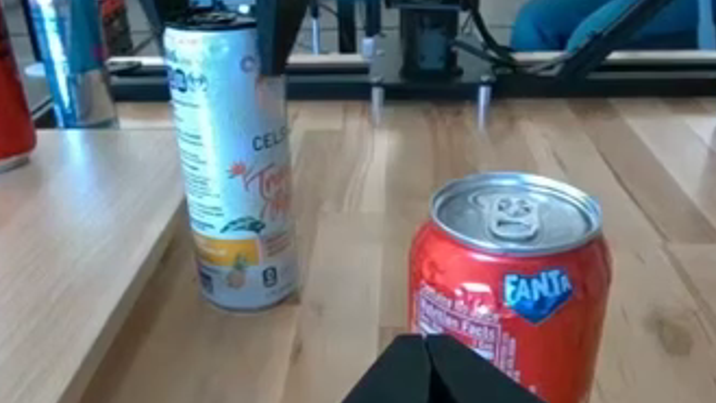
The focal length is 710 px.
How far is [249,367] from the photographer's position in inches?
13.69

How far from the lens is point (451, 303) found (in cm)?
21.3

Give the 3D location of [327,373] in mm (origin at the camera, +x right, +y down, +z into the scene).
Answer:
(-15, 85, 342)

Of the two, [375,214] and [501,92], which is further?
[501,92]

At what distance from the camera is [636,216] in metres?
0.49

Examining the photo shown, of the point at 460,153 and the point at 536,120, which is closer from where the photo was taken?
the point at 460,153

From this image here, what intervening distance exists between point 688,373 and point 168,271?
0.976ft

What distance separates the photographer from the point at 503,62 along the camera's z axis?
741 mm

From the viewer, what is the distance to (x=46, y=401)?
26.2 centimetres

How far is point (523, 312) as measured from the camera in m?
0.20

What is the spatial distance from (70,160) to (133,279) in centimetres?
17.6

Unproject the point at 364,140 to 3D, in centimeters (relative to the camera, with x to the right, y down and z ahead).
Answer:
(0.6, -5.4, 63.8)

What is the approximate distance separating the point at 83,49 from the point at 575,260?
526mm

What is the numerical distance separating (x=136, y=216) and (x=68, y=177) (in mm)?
81

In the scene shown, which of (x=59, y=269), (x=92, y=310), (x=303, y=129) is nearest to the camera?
(x=92, y=310)

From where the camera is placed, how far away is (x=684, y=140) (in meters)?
0.62

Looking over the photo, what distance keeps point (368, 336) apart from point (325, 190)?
7.56 inches

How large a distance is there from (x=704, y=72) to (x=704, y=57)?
0.05m

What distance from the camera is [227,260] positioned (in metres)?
0.38

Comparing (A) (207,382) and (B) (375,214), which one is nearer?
(A) (207,382)

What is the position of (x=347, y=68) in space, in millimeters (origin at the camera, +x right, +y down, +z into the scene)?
(-12, -144, 782)

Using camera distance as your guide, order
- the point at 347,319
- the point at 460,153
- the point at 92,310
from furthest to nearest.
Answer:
the point at 460,153 → the point at 347,319 → the point at 92,310

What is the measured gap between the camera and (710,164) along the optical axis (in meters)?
0.56
